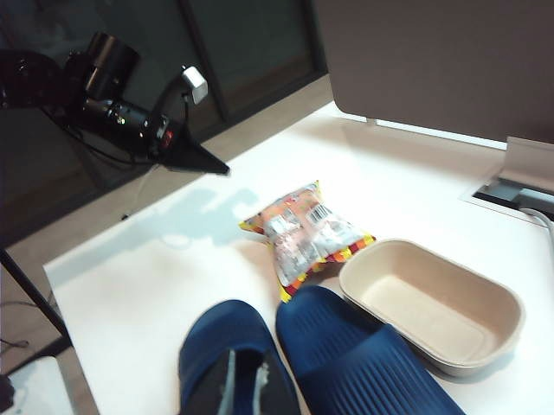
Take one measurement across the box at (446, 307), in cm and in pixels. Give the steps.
Physical span ≈ 18.4 cm
Edges: (366, 247), (506, 353)
Apparent span = √((506 − 366)² + (353 − 247)²) = 176 px
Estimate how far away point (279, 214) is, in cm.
54.7
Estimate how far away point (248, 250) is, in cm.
62.6
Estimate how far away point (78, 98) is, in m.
0.47
